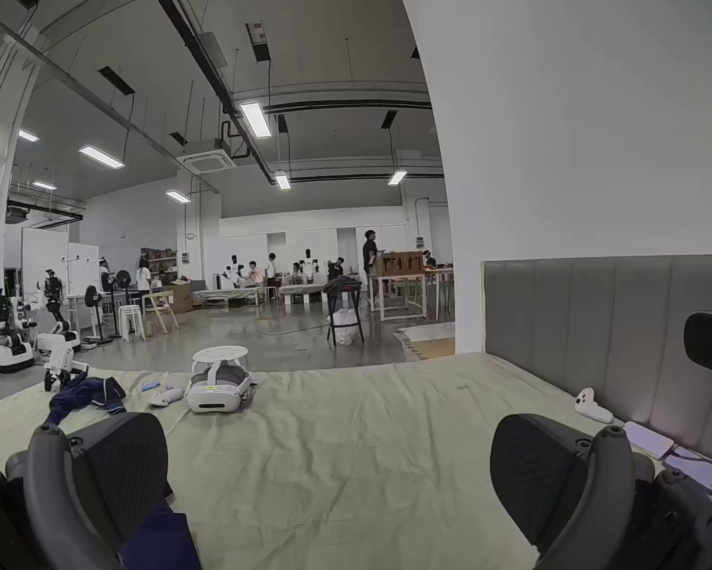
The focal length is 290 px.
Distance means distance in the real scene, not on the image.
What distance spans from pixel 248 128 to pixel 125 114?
136.78 inches

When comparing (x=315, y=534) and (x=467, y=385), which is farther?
(x=467, y=385)

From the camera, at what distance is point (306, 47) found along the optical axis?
4.25 metres

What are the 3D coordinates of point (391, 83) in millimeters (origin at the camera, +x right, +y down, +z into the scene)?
(883, -4401, 5308)

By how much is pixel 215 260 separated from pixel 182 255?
1.00 m

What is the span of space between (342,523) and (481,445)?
0.33m

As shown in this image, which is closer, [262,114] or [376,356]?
[376,356]

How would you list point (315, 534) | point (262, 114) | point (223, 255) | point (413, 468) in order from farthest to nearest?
point (223, 255) > point (262, 114) > point (413, 468) > point (315, 534)

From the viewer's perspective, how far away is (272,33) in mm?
3764

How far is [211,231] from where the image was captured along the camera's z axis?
7106 mm

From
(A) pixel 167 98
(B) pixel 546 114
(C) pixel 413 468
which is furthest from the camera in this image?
(A) pixel 167 98

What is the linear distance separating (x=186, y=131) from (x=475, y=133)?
7483 millimetres

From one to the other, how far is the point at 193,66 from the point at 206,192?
12.578 feet

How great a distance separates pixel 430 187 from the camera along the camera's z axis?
7.76 m

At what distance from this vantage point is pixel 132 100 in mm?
4185

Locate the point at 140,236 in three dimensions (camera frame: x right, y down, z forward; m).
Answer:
(-6.135, -1.406, 6.607)

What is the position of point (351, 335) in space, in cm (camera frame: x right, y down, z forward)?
(-4.8, 57.7, 323.1)

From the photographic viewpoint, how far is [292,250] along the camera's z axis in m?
7.26

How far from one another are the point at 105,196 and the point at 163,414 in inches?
391.08

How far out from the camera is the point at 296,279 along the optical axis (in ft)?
23.47

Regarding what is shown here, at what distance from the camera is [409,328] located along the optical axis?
12.253 feet

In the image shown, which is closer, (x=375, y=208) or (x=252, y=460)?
(x=252, y=460)

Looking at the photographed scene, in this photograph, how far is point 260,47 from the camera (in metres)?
4.08
